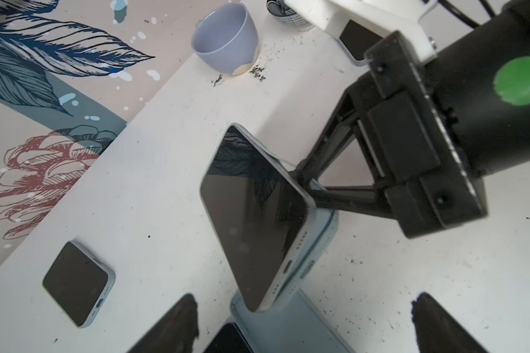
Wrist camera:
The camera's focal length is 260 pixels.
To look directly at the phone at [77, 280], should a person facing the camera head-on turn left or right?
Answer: Right.
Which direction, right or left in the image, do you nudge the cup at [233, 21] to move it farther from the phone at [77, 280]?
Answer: Right.
